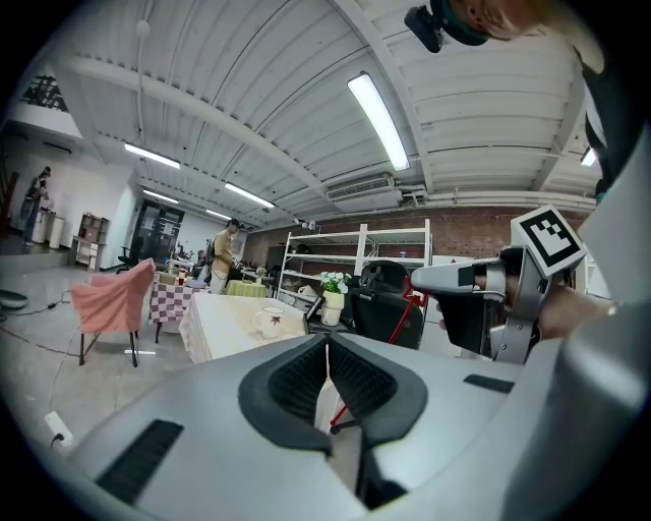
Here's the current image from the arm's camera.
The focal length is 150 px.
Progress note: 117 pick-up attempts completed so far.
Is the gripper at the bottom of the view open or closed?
Its black jaws look nearly closed, meeting at the top with a narrow gap below.
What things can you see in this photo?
There are tables with cloths, a chair with a pink cover, white shelves, a black chair, flowers, ceiling lights, a few people and gripper parts.
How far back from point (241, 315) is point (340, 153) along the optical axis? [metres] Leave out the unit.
1.44
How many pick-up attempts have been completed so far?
117 attempts
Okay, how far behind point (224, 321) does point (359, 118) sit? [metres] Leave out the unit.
0.91
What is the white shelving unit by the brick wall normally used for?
It is normally used for storing things and keeping them off the floor.
